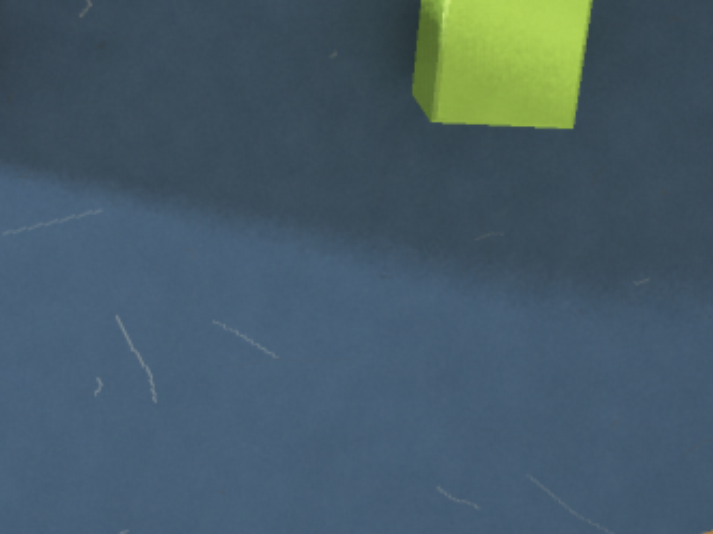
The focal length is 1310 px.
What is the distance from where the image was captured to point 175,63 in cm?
37.5

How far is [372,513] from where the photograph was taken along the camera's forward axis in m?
0.431

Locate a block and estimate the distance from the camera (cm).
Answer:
[501, 43], 34.4 cm

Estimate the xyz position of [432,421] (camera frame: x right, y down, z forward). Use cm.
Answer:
(2.4, 5.0, 42.2)

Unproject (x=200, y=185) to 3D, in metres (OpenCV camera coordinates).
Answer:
(-0.046, -0.024, 0.388)

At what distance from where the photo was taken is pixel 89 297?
0.396m

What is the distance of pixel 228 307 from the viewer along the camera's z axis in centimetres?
40.2

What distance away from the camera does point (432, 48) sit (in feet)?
1.159

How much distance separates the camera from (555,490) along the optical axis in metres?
0.435

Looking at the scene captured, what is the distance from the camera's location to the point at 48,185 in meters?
0.383

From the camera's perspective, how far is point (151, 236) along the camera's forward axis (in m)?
0.391
